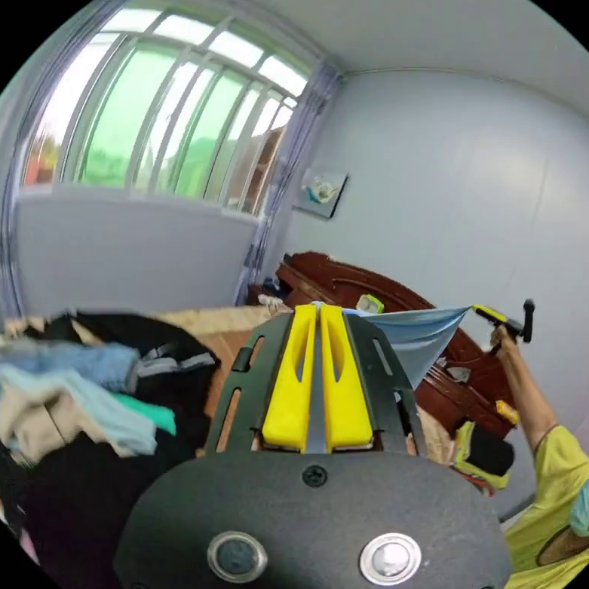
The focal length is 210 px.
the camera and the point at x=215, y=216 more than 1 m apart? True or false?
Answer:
True.
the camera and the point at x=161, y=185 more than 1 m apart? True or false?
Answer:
True.
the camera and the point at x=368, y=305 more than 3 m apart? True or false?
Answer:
False.
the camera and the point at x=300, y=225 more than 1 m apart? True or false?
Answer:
True.
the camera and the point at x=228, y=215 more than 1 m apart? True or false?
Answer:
True.
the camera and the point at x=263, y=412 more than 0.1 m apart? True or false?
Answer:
False.
